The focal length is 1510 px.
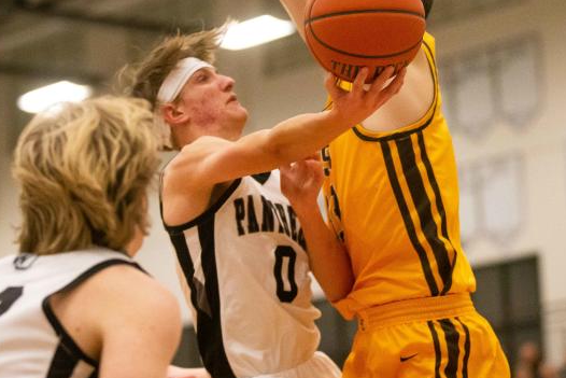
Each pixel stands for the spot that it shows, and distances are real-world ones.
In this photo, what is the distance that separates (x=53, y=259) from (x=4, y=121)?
26.5 meters

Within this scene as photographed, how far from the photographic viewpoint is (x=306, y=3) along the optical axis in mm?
4441

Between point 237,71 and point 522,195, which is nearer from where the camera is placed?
point 522,195

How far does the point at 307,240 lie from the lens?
15.7 ft

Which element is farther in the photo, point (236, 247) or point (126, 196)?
point (236, 247)

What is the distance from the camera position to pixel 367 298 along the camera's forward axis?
4.67 meters

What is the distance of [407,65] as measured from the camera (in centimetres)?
423

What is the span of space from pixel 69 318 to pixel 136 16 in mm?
23784

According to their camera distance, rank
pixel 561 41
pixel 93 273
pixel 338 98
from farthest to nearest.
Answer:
pixel 561 41, pixel 338 98, pixel 93 273

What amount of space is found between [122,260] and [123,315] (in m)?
0.17

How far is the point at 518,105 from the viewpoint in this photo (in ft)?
69.2

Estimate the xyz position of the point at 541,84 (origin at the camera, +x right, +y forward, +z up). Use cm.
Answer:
(358, 2075, 144)

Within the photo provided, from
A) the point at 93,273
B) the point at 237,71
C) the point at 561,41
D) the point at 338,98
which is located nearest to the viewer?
the point at 93,273

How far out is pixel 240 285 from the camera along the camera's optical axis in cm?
476

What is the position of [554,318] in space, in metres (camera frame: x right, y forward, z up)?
(3.67, 20.34, -1.74)

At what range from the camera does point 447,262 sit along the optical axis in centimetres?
464

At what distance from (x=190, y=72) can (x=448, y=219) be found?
1038mm

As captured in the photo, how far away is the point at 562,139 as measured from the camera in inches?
804

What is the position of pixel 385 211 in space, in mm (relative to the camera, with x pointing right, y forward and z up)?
(318, 4665, -70)

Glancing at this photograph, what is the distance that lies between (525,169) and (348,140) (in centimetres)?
1643

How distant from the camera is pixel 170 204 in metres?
4.78

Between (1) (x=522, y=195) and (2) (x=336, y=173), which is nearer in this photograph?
(2) (x=336, y=173)

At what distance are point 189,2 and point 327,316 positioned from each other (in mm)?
6263
